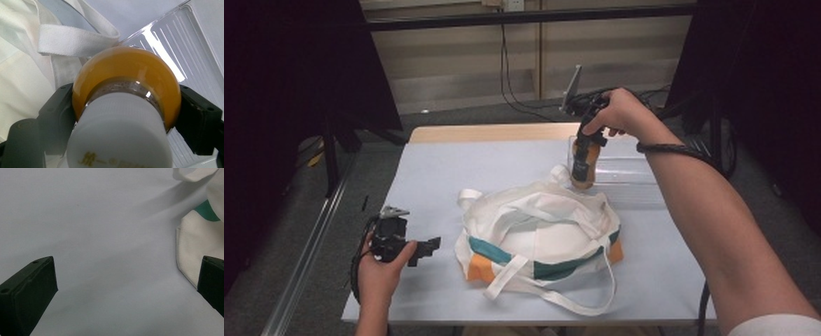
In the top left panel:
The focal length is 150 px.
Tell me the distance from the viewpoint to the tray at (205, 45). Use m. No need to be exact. 0.22 metres
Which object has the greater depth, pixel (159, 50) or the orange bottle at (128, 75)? pixel (159, 50)
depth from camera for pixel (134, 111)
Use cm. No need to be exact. 6 centimetres
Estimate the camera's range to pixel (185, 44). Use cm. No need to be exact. 23 centimetres
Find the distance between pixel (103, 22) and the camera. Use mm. 197 millimetres
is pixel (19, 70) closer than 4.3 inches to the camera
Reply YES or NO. NO
